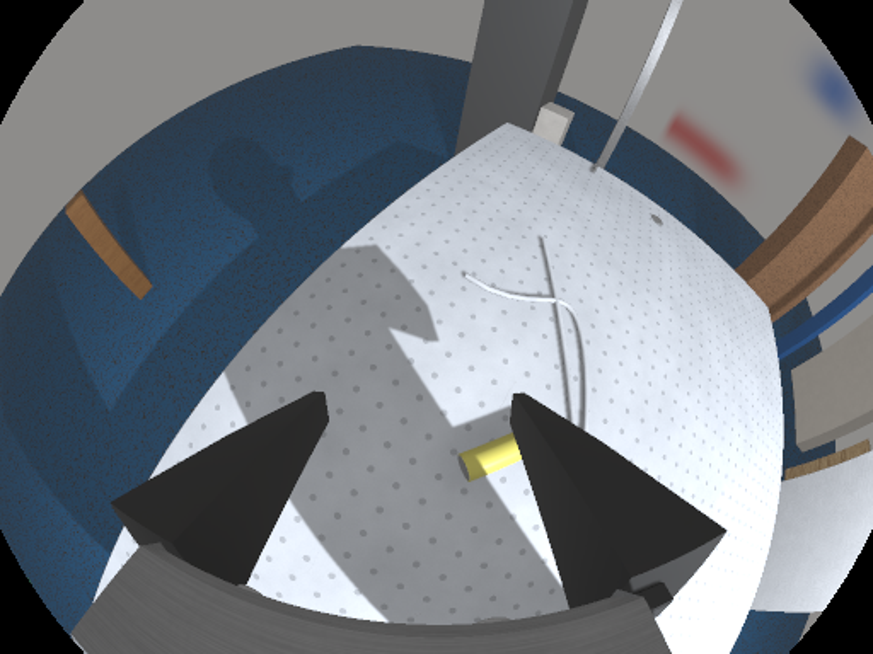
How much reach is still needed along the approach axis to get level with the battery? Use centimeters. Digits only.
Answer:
1.7
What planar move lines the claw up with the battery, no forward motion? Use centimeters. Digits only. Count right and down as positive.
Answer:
+3.8, +4.1
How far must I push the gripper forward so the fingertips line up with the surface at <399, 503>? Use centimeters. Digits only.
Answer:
0.8
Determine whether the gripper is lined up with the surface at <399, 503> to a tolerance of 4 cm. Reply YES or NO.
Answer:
NO
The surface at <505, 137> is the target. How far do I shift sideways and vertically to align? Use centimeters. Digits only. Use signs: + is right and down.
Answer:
+11.1, -26.4
